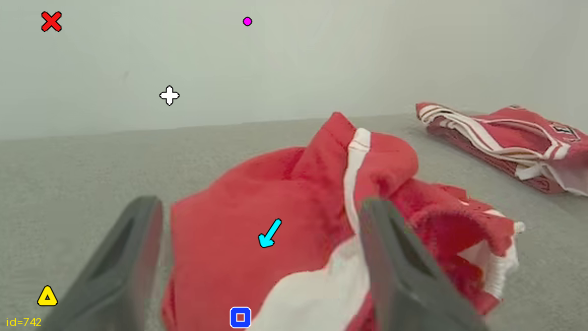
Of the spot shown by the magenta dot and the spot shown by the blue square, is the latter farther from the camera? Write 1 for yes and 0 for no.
0
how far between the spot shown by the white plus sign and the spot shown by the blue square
Approx. 0.496 m
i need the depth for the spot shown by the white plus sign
Approx. 0.640 m
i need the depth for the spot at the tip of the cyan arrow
Approx. 0.224 m
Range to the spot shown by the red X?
Approx. 0.530 m
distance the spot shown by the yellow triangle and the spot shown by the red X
Approx. 0.404 m
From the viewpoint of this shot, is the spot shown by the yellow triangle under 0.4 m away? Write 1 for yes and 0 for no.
1
